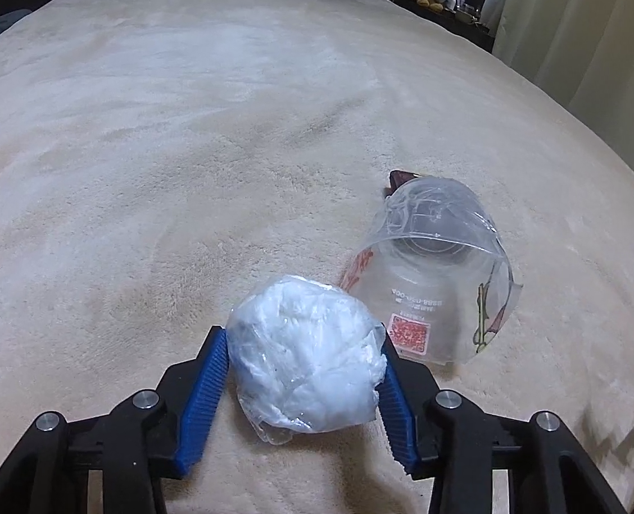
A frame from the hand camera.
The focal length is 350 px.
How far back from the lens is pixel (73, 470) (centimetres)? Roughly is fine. 6
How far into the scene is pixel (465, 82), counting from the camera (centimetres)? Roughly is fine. 51
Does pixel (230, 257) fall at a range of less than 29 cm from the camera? yes
